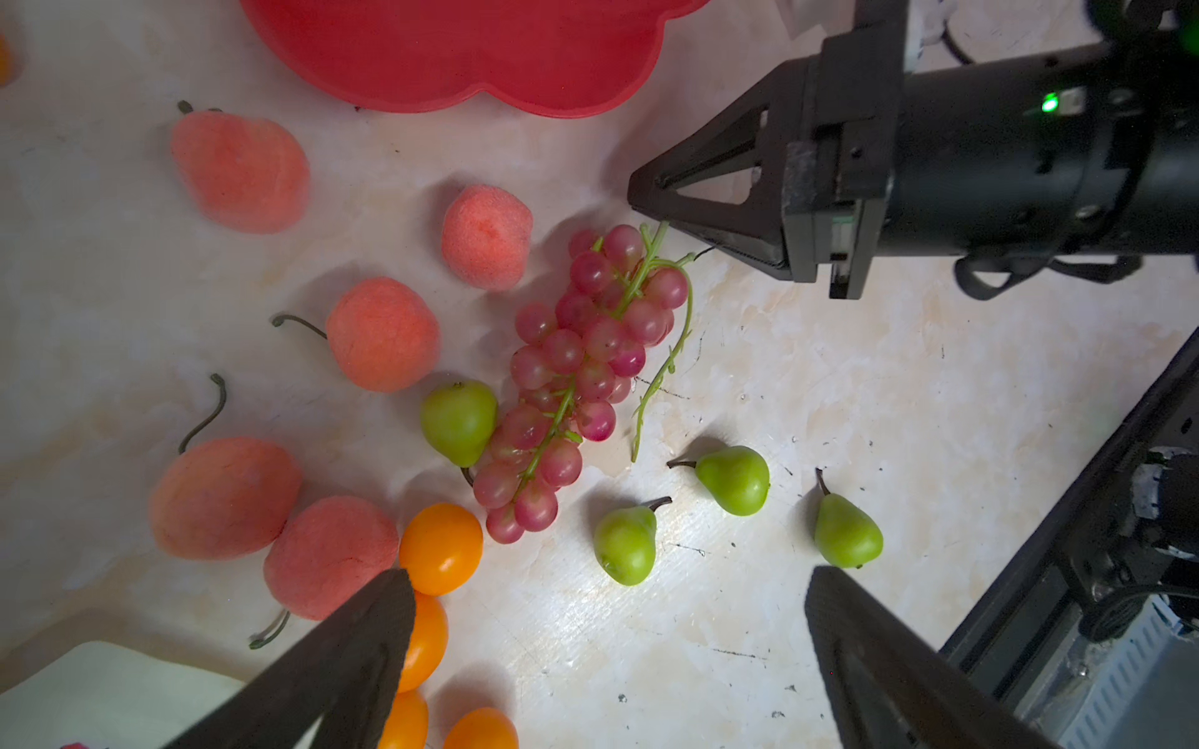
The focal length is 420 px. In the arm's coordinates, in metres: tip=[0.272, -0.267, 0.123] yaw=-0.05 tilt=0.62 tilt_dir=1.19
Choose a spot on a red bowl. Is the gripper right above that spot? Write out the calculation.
Red bowl: at (467, 52)
Spot straight below the gripper: (557, 512)
Gap right in the image: about -0.044 m
Gap up in the image: about 0.204 m
Image right, in the arm's axes = (cos(yaw), sin(yaw)) = (cos(-0.05), sin(-0.05)) = (0.999, -0.050)
Image up, in the arm's axes = (-sin(yaw), cos(yaw)) = (0.050, 0.999)
Move = gap right * image right + gap up * image up = -0.044 * (0.999, -0.050) + 0.204 * (0.050, 0.999) = (-0.034, 0.206) m
Target = tip + move = (0.272, -0.267) + (-0.034, 0.206) = (0.238, -0.061) m
Distance to move = sqrt((-0.034)^2 + 0.206^2) = 0.209 m
Lined up (within 0.02 m)? 0.209 >= 0.02, so no
